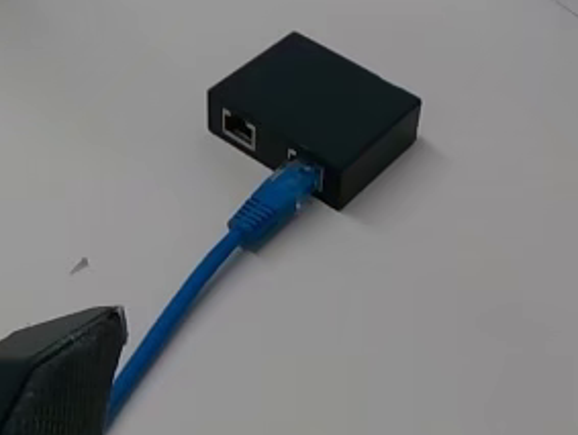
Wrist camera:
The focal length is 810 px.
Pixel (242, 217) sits 23 centimetres from the camera.
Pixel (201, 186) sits 26 centimetres from the camera.
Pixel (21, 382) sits 7 centimetres from the camera.
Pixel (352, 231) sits 25 centimetres from the camera.
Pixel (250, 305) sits 23 centimetres from the camera.
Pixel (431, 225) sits 25 centimetres from the camera.
